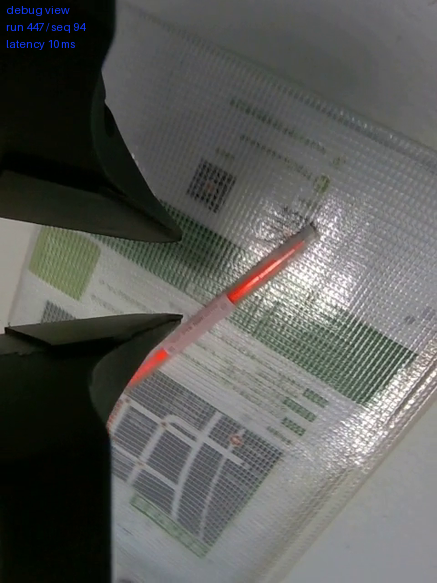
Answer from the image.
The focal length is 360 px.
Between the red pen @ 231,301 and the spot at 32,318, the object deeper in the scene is the spot at 32,318.
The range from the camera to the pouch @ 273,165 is 168 millimeters.
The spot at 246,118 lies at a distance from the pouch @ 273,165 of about 25 millimeters.
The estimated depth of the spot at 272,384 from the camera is 195 millimeters.
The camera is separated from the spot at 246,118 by 166 millimeters.
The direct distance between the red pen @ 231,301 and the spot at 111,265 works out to 73 millimeters.
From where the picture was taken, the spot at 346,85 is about 154 millimeters away.
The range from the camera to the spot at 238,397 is 203 millimeters.
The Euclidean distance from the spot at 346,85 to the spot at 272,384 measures 149 millimeters.
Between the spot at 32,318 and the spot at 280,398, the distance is 162 millimeters.
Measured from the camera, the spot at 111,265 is 203 millimeters away.
